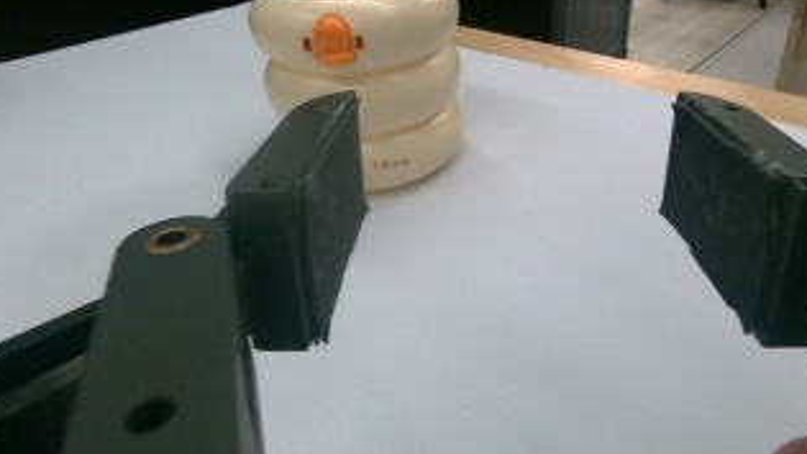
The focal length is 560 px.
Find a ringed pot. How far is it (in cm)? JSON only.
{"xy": [357, 70], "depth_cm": 25.1}
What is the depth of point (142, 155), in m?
0.33
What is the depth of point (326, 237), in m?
0.09
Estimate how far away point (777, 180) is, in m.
0.07
